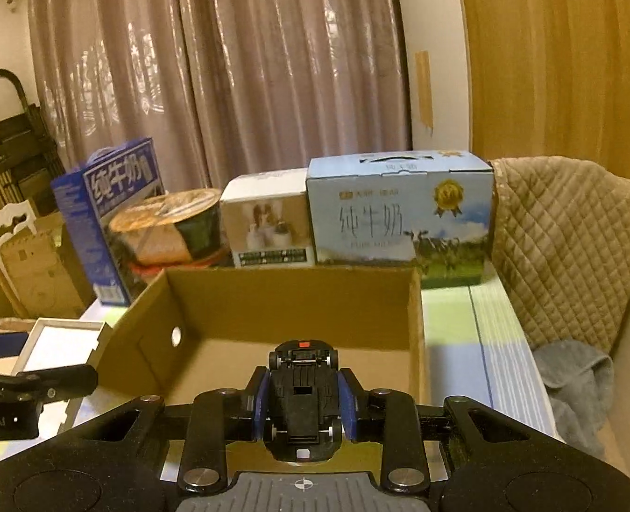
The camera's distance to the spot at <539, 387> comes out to 348 mm.
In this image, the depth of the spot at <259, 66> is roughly 1309 mm.
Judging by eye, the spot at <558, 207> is 532 mm from the camera.
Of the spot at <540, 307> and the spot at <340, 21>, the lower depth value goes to the spot at <540, 307>.
